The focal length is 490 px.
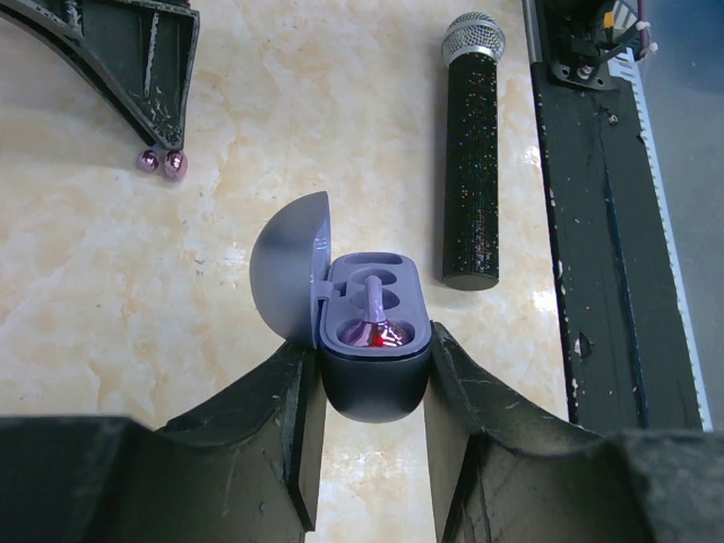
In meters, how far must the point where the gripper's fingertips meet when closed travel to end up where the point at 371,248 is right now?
0.199

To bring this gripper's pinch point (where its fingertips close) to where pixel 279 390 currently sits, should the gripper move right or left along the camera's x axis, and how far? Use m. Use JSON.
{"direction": "left", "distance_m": 0.019}

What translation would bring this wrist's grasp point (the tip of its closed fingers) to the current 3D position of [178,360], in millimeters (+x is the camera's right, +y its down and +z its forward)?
(-110, 32, 136)

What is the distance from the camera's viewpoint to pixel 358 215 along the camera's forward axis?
350 mm

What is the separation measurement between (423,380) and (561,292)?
306 millimetres

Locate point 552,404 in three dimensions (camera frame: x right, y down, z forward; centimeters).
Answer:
(13.8, 9.6, 34.8)

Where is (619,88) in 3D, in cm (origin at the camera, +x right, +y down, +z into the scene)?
(25.5, -18.1, 47.5)

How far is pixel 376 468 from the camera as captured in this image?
298 millimetres

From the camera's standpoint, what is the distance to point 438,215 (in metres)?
0.370

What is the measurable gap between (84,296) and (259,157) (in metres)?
0.142

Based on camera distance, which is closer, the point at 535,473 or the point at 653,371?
the point at 535,473

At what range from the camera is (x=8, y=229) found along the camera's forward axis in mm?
281

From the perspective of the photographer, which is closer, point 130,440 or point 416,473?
point 130,440

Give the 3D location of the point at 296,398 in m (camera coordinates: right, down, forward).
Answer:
(-0.011, 0.023, 0.087)

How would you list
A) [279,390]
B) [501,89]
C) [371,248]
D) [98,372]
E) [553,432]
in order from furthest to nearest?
1. [501,89]
2. [371,248]
3. [98,372]
4. [279,390]
5. [553,432]

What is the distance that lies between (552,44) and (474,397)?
47.3cm

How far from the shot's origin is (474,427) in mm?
72

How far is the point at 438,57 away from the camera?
1.393ft

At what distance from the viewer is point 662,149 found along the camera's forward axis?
0.467 m

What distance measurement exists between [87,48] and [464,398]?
0.259 meters

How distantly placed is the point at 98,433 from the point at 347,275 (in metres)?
0.106

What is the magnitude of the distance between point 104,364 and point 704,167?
54.9 centimetres

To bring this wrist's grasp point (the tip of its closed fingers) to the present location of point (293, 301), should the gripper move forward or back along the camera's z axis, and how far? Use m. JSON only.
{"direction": "back", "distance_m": 0.040}

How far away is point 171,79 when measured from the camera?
285mm

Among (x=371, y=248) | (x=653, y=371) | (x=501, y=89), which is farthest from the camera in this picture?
(x=501, y=89)

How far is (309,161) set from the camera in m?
0.353
